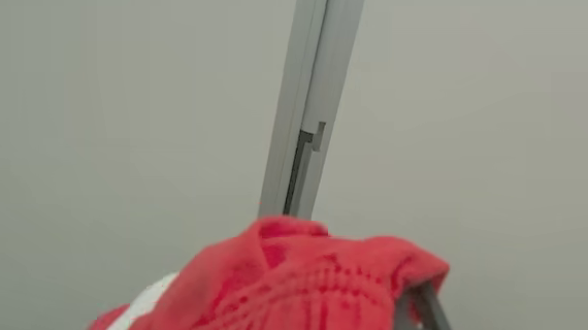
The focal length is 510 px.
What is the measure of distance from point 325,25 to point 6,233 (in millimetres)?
357

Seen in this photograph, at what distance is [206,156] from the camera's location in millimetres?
536

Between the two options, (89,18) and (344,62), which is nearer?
(89,18)

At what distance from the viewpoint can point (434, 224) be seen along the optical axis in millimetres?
634

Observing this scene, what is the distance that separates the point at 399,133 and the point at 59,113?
0.333m

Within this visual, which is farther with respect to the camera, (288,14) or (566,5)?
(566,5)

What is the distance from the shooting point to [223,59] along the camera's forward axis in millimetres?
510

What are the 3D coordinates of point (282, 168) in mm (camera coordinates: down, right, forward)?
(5, -11, 561)

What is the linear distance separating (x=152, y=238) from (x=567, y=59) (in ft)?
1.730

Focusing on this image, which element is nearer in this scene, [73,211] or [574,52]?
[73,211]

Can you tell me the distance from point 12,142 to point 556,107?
23.29 inches

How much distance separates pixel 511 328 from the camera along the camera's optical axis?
735 millimetres

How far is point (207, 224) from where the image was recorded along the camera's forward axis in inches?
21.99

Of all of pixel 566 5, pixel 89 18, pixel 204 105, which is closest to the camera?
pixel 89 18

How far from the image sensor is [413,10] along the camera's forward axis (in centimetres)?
53.7

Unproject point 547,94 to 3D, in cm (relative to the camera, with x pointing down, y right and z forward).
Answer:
(-9.2, 31.8, 60.8)

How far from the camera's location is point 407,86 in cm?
56.3

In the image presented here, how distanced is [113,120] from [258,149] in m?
0.134

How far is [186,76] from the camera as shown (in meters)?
0.508

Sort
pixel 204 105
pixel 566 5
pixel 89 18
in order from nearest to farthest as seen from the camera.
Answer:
1. pixel 89 18
2. pixel 204 105
3. pixel 566 5

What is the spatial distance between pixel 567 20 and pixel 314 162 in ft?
1.141

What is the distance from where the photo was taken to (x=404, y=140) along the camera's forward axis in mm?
584

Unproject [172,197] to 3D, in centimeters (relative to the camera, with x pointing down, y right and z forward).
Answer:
(3.5, -11.9, 54.1)
